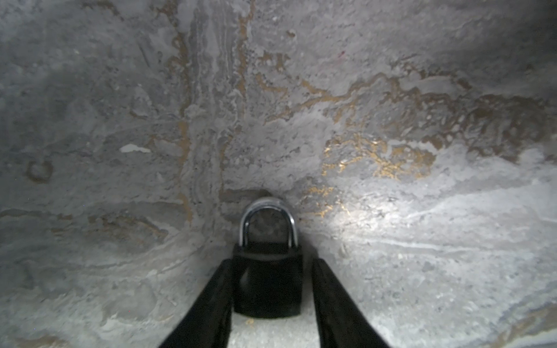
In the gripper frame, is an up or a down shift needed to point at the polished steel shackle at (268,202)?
up
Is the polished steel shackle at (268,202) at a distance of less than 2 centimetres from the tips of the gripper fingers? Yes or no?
no
